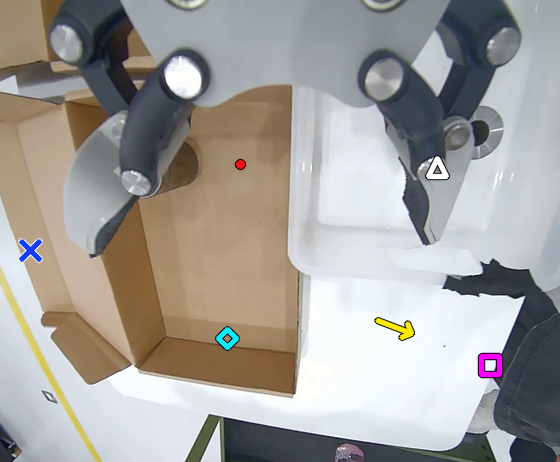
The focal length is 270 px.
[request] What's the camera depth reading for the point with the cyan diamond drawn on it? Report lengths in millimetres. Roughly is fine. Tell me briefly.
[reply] It's roughly 364 millimeters from the lens.
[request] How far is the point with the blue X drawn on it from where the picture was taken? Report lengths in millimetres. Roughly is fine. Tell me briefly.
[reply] The depth is 402 millimeters.
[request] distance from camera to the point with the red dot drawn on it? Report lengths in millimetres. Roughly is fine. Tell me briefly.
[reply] Roughly 293 millimeters from the viewpoint.
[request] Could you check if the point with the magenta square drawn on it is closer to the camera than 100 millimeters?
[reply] No.
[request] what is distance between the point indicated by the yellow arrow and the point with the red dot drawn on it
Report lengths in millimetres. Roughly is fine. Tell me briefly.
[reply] I'd say 286 millimeters.
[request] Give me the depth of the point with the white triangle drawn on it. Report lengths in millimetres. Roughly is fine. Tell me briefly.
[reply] Its depth is about 86 millimeters.
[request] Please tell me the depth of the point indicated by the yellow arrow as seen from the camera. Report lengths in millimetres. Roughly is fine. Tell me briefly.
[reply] Approximately 320 millimeters.
